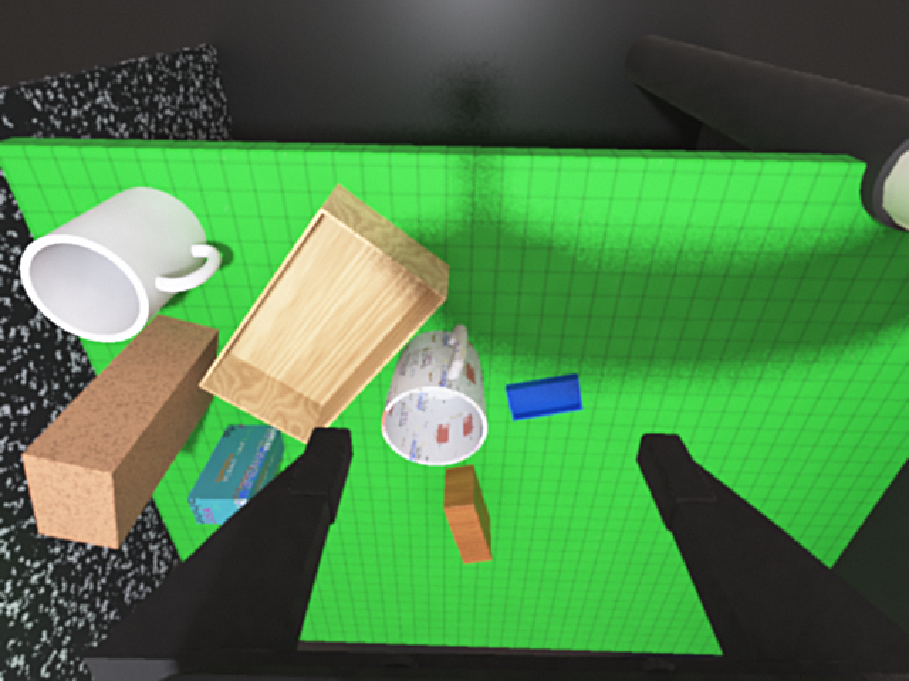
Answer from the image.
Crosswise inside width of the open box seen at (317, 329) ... 12 centimeters
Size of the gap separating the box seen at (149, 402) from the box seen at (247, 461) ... 4 centimeters
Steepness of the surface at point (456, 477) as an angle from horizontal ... 90°
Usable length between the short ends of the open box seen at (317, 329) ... 22 centimeters
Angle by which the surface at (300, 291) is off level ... 0°
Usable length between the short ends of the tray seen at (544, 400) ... 7 centimeters
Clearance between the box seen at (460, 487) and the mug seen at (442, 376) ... 11 centimeters
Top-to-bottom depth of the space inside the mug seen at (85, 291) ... 10 centimeters
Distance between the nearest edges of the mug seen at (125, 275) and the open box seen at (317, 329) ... 4 centimeters
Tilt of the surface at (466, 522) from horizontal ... 0°
